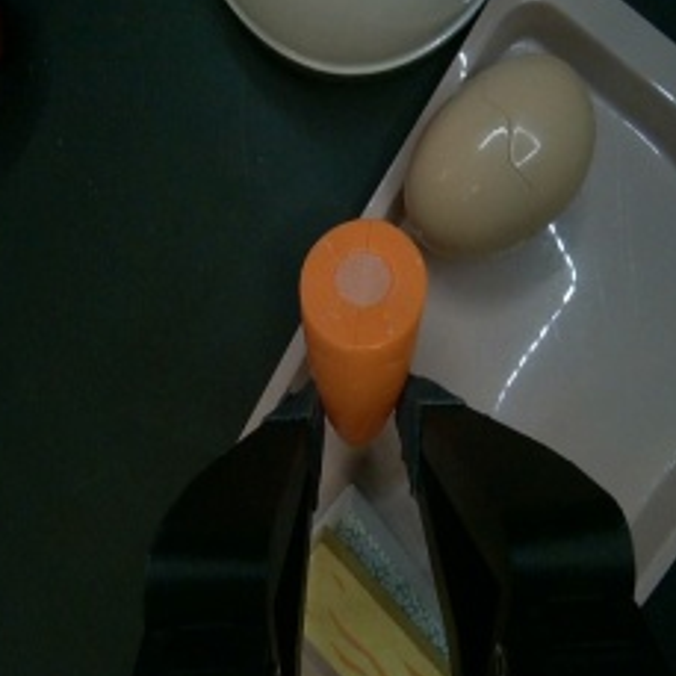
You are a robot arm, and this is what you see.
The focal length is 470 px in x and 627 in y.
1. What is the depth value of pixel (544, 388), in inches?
The depth is 8 in.
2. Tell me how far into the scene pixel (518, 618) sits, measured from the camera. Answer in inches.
The depth is 3 in.
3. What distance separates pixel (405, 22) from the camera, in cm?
About 18 cm.
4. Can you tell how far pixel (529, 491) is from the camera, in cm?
The depth is 8 cm.
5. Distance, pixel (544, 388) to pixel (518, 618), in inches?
roughly 5 in
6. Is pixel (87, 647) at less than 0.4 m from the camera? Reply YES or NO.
YES
